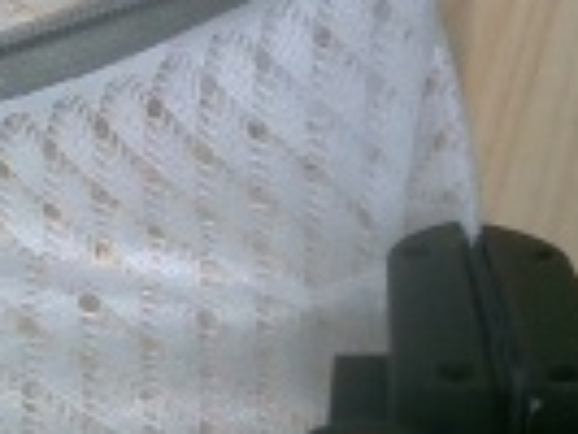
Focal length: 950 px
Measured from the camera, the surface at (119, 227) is 4.7 in away.
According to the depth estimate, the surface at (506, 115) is 5.1 in from the camera.
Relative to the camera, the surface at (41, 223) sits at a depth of 4.7 in.
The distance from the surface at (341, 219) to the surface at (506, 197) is 1.0 in.
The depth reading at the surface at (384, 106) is 4.7 in.
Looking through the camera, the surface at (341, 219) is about 4.6 in away.
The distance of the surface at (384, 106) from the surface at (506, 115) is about 0.8 in.
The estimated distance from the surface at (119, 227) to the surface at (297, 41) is 1.3 in.
